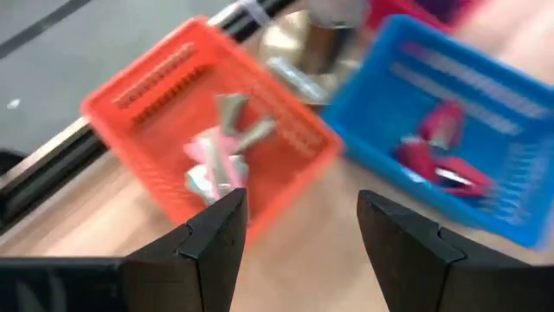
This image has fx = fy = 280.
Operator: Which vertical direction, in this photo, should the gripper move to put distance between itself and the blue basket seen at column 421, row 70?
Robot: Down.
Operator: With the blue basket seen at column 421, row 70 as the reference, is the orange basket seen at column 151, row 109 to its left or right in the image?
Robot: Left.
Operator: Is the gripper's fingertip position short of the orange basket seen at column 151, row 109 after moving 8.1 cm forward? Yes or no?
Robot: Yes.
